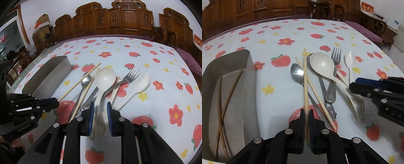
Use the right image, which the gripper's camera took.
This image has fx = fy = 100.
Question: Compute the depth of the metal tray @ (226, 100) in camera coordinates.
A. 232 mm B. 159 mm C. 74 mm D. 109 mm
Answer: B

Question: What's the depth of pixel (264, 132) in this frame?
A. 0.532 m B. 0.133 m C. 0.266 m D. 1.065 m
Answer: B

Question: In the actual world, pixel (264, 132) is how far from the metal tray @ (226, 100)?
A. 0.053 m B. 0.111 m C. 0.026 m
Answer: B

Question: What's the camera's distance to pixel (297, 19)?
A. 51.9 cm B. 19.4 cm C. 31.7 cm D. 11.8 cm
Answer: A

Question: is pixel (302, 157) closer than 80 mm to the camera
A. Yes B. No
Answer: B

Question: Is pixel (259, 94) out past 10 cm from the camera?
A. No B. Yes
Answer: B

